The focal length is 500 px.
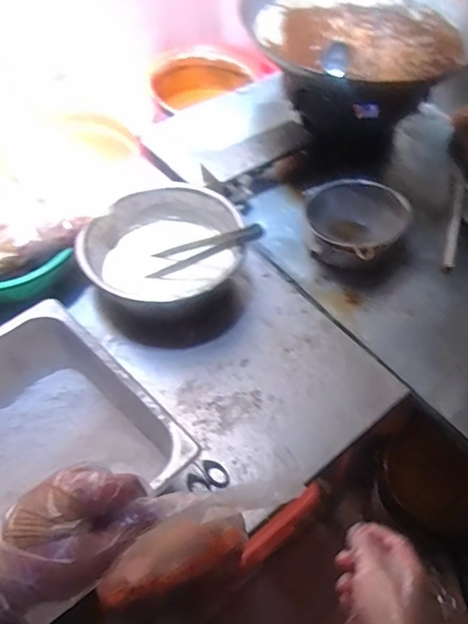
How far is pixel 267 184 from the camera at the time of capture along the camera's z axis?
1.169 meters

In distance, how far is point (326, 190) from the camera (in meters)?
0.999

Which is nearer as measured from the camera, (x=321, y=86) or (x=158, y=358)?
(x=158, y=358)

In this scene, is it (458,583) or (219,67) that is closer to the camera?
(458,583)

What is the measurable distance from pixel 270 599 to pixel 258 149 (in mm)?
1116

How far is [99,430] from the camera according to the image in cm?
80.7

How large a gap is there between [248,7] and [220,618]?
139.3cm

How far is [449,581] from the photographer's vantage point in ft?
3.726

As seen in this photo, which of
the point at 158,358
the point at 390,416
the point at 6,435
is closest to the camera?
the point at 6,435

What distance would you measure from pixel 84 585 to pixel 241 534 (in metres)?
0.221

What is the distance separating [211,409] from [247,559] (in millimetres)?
589

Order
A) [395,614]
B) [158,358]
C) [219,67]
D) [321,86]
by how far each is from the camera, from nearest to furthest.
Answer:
[395,614], [158,358], [321,86], [219,67]

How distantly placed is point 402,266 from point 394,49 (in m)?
0.432

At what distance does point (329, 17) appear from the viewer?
108.0 cm

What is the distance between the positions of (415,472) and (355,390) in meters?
0.528

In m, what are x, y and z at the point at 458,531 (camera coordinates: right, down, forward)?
(0.547, 0.536, 1.129)

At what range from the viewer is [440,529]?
115.3cm

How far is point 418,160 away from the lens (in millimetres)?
1268

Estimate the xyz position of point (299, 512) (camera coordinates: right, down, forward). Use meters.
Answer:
(0.163, 0.500, 1.192)

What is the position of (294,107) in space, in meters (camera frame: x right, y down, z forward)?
(0.131, -0.427, 1.103)

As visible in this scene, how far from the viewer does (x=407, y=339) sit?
0.904m

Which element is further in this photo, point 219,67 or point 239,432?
point 219,67

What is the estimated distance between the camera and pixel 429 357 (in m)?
0.883
